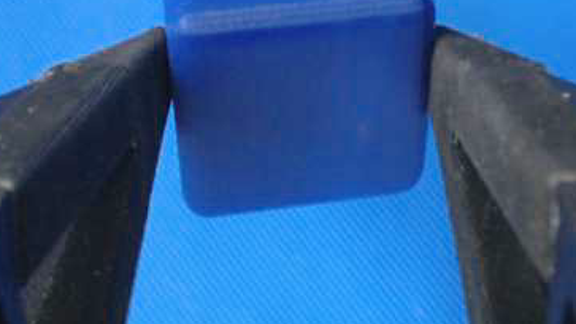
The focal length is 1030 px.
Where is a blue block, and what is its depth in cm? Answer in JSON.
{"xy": [292, 53], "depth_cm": 12.7}
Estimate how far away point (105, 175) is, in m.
0.122
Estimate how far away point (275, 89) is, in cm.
13.0
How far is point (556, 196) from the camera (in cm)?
9.2
